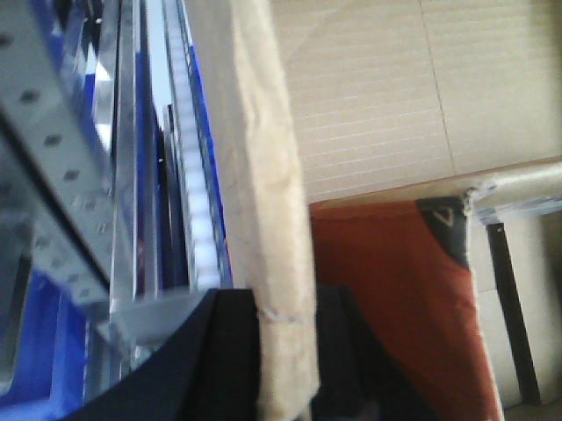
The estimated depth of the brown cardboard box located at (369, 96) from the camera is 11 inches.
Looking through the camera, the spot at (239, 234) is about 4 inches away.
Ranking the spot at (276, 17) and the spot at (454, 289) by depth, the farther comes out as the spot at (276, 17).
